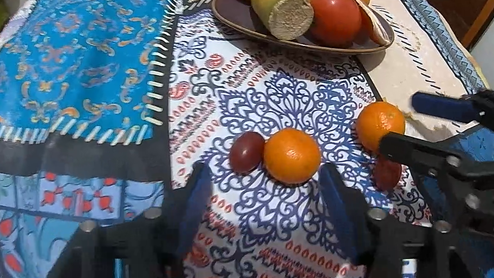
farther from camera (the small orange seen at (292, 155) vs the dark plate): the dark plate
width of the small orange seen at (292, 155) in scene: 32 mm
